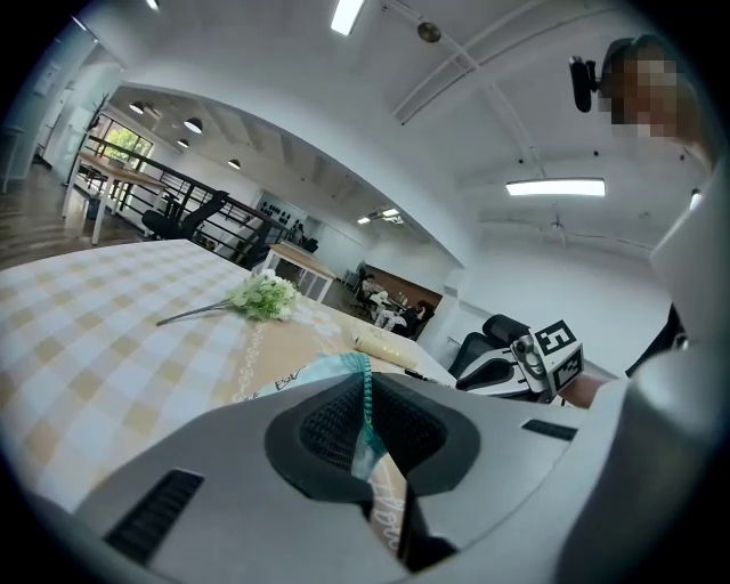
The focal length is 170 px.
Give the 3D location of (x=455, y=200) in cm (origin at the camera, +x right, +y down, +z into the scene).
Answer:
(180.1, -180.0, 296.6)

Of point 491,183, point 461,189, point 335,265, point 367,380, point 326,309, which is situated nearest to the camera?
point 367,380

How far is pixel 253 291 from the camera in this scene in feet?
1.108

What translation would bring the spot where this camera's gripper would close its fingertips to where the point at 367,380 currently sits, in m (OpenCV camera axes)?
(-0.006, 0.003, -0.009)

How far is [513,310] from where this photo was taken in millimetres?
2467

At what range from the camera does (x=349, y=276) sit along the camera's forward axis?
17.715 ft

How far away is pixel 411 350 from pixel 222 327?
71.2 centimetres

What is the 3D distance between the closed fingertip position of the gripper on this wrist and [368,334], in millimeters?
422

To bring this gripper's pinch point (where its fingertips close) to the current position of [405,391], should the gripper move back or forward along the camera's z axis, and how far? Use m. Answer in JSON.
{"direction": "back", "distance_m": 0.029}

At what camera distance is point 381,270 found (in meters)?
5.402

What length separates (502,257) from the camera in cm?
294.9

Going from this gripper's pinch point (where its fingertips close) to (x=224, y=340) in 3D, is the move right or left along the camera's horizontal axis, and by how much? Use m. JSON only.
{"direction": "left", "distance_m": 0.239}

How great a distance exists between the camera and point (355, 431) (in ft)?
0.288

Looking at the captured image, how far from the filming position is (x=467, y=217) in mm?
3167

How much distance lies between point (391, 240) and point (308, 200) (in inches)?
112.44

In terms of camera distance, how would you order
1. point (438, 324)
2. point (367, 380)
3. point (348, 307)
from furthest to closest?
1. point (348, 307)
2. point (438, 324)
3. point (367, 380)

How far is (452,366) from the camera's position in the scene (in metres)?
1.010

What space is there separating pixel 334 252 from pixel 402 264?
208.3cm

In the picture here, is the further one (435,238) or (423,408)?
(435,238)

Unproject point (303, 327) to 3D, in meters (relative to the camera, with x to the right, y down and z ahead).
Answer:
(-0.162, 0.100, 0.440)

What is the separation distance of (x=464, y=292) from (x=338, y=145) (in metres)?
3.570

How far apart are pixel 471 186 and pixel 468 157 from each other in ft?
1.775

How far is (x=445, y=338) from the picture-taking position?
132.62 inches

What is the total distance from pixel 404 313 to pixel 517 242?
2784 mm

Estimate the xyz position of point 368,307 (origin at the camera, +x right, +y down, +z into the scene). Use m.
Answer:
(0.107, 0.437, 4.461)

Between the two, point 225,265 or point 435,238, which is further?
point 435,238

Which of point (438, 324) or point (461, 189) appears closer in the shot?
point (461, 189)
